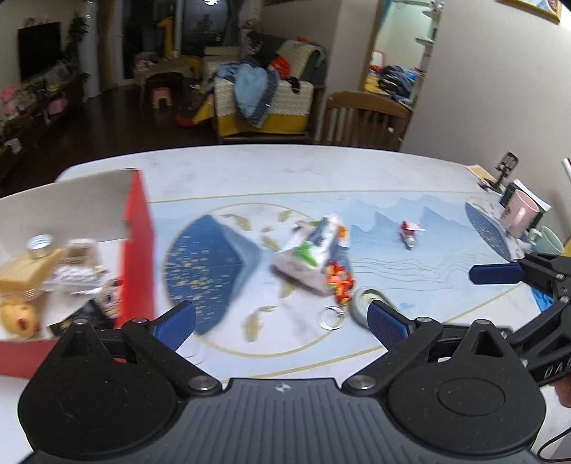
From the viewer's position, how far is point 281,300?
0.313 meters

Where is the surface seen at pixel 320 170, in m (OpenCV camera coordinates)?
(0.071, -0.126, 0.543)

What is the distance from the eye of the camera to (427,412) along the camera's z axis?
0.043m

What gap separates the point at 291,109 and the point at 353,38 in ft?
2.605

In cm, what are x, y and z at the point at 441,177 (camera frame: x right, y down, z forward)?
(42.5, -15.1, 63.8)

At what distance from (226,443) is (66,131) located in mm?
3488

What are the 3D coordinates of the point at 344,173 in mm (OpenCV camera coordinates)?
(125, -124, 553)

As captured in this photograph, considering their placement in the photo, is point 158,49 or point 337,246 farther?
point 158,49

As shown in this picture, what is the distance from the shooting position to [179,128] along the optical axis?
2.293 meters

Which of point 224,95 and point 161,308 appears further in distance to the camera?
point 224,95

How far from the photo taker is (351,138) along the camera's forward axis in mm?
1254

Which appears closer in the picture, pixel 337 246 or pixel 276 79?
pixel 337 246

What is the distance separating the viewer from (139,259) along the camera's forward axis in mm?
243

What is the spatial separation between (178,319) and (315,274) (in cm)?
21.0

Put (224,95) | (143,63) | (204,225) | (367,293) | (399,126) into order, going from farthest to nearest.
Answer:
(143,63), (224,95), (399,126), (204,225), (367,293)

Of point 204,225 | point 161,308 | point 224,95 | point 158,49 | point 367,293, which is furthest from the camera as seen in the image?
point 158,49

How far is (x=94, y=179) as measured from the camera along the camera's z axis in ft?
0.882

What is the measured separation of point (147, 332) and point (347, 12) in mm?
2250

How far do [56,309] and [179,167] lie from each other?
0.349 m

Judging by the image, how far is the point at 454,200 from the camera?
21.86 inches

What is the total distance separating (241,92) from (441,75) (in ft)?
3.985

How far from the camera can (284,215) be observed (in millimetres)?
426

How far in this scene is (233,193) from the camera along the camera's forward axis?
0.451 m
